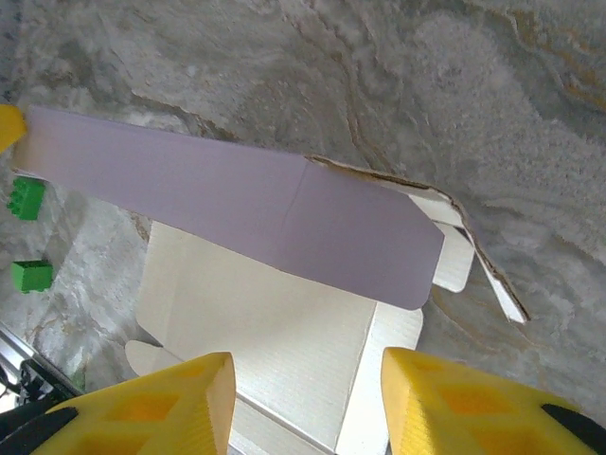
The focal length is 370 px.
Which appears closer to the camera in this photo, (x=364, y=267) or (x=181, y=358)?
(x=364, y=267)

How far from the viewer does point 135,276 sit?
37.7cm

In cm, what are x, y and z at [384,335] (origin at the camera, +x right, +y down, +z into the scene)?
(5.4, 7.2, 24.9)

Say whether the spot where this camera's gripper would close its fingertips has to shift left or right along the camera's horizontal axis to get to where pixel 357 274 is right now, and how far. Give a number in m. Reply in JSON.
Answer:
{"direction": "right", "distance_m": 0.018}

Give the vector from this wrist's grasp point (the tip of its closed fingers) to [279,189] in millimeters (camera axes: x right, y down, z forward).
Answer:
(-10, -49, 35)

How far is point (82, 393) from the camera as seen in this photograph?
0.42 meters

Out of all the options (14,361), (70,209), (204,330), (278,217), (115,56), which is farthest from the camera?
(14,361)

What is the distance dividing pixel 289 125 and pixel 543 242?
0.626 feet

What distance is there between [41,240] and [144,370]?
9.55 inches

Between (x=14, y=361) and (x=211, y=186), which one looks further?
(x=14, y=361)

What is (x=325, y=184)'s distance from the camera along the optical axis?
0.411 feet

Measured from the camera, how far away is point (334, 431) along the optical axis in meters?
0.27

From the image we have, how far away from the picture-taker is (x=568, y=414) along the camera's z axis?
0.06m

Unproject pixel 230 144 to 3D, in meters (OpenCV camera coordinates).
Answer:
(-0.028, -0.031, 0.140)

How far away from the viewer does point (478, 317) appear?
0.728 feet

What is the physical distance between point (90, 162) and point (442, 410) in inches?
7.12

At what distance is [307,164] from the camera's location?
0.12 meters

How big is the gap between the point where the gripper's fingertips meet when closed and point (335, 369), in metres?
0.19

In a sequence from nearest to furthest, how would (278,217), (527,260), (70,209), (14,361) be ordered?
(278,217), (527,260), (70,209), (14,361)

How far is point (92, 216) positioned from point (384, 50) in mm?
355

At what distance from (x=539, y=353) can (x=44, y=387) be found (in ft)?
1.71

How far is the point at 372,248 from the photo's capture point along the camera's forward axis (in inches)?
5.18

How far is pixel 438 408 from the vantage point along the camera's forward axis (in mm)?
63

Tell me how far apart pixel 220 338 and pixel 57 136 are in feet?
0.66

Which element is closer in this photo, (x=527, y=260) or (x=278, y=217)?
(x=278, y=217)

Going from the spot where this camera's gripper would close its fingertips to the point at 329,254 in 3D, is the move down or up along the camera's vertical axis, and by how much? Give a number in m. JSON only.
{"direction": "up", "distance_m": 0.026}

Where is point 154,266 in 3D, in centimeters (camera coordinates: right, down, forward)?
(-14.7, 3.8, 36.3)
